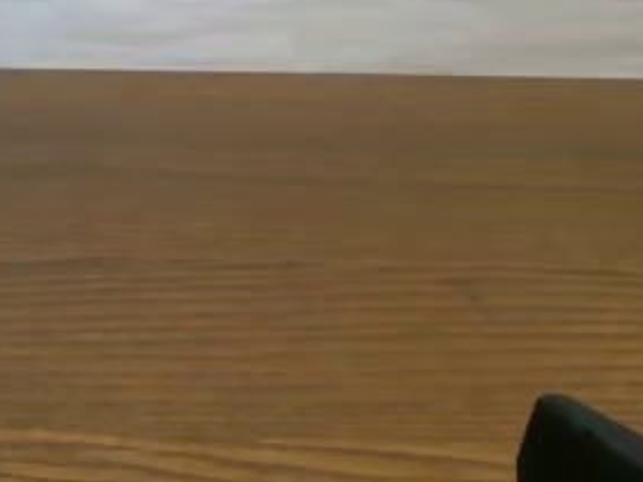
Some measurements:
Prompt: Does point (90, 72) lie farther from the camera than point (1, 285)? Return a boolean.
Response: True

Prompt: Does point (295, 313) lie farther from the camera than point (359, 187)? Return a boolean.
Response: False

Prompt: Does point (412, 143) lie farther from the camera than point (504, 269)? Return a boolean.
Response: True

